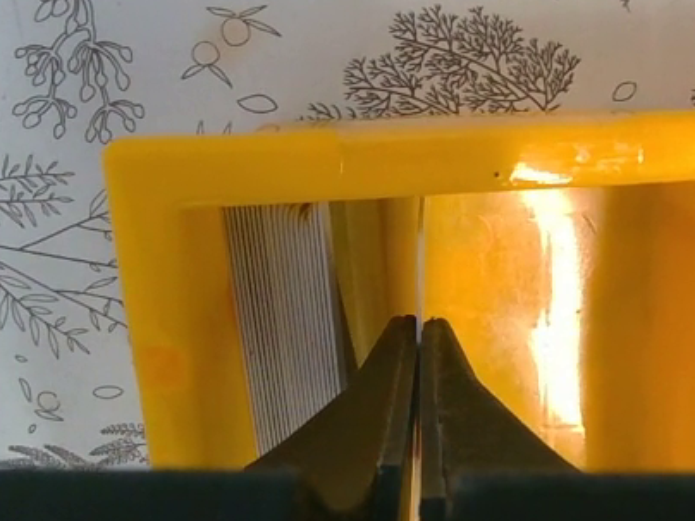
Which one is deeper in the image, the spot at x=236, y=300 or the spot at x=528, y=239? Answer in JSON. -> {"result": "spot at x=528, y=239"}
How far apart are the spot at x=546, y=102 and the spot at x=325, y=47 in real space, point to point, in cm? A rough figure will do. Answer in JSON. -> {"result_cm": 6}
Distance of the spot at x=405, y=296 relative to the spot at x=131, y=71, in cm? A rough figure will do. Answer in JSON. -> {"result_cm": 9}
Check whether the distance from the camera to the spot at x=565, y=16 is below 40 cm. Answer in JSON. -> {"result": true}
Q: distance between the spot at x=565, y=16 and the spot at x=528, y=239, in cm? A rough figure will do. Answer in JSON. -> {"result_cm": 6}
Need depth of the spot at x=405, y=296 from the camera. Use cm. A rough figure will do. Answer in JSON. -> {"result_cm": 20}
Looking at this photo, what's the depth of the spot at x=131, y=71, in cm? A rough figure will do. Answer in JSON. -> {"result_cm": 18}
